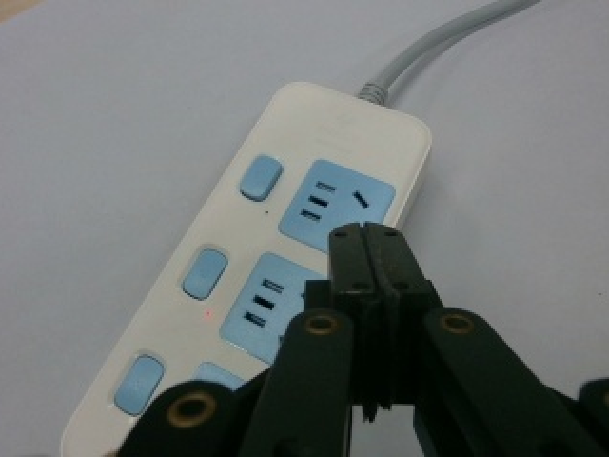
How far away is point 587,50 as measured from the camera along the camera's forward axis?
20.1 cm

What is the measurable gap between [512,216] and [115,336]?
0.18 meters

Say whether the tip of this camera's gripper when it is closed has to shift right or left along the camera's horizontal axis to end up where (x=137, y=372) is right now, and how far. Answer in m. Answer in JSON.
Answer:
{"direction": "left", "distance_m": 0.072}

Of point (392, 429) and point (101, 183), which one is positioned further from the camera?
point (101, 183)

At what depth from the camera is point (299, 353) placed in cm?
6.5

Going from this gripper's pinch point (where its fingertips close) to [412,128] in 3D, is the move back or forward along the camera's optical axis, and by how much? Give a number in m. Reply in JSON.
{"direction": "forward", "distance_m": 0.049}

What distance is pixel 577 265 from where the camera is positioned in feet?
0.53

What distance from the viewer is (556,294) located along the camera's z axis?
0.520 ft

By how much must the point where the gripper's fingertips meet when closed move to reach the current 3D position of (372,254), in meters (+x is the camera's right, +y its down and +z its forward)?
(-0.001, -0.002, -0.017)

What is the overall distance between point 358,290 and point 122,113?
0.647 feet

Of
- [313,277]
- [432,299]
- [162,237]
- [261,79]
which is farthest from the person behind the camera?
[261,79]

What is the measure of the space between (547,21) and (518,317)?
0.531 feet

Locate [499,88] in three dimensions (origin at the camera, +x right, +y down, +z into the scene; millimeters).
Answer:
(97, -70, 199)

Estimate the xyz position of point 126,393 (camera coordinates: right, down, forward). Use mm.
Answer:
(-59, 54, 139)

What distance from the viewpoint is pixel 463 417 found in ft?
0.18

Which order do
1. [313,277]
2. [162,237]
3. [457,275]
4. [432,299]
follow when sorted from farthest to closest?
1. [162,237]
2. [457,275]
3. [313,277]
4. [432,299]

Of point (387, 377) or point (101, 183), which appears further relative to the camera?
point (101, 183)

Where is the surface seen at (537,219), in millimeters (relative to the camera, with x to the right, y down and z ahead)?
(100, -4, 171)

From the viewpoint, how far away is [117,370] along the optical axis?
14.3cm

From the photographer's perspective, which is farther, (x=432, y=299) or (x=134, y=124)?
(x=134, y=124)

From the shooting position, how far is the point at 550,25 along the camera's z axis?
21.0cm

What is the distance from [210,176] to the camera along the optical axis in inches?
8.02

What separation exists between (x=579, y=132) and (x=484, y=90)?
4.8 cm

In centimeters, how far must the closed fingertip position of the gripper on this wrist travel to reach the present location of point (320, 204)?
4.6

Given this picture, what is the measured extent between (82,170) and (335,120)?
0.14 meters

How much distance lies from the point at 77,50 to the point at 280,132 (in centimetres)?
16.4

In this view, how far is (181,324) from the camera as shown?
0.15 meters
